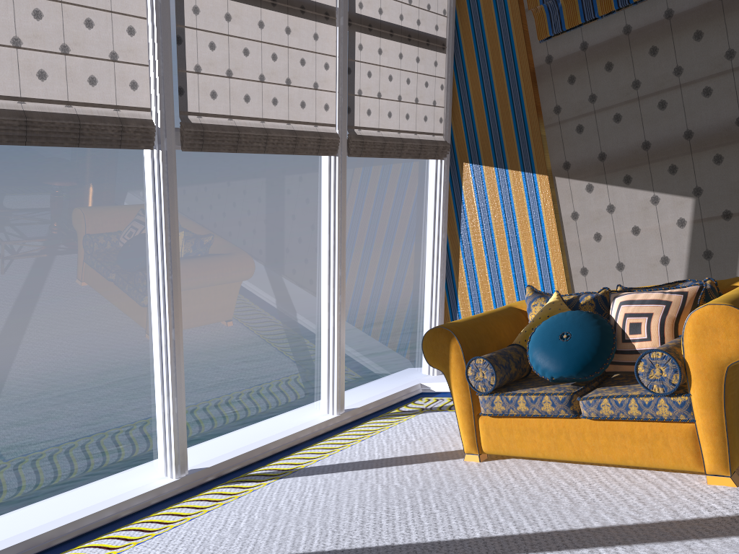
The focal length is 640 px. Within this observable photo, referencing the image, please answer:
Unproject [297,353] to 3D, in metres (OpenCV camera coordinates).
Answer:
(-3.84, 3.12, 28.77)

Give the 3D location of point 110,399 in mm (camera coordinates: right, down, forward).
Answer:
(-10376, 4387, 24314)

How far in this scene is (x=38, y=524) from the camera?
6.50 meters

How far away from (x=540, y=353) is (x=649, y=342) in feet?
1.81

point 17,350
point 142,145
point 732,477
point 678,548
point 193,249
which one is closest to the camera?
point 678,548

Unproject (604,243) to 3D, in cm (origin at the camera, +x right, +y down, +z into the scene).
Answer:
(182, -33, 526)

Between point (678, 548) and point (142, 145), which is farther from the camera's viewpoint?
point (142, 145)

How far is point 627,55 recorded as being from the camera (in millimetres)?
4954

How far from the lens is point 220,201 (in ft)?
89.6

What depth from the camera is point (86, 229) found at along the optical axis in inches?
952

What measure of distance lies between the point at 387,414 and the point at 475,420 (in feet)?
5.84

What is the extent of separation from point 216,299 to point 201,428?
5384 mm

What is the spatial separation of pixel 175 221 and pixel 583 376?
256 cm

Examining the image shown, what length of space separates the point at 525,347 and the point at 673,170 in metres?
2.09

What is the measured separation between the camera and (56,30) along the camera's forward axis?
3.32 m

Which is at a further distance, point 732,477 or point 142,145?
point 142,145

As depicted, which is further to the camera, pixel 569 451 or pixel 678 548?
pixel 569 451

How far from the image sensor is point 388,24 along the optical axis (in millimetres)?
5233

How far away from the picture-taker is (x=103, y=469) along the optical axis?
2434 centimetres

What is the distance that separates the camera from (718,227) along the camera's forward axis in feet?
15.4

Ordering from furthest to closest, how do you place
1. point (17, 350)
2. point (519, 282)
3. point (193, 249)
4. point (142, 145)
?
1. point (193, 249)
2. point (17, 350)
3. point (519, 282)
4. point (142, 145)

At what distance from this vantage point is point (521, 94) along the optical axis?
553 cm

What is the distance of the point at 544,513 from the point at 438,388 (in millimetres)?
3130
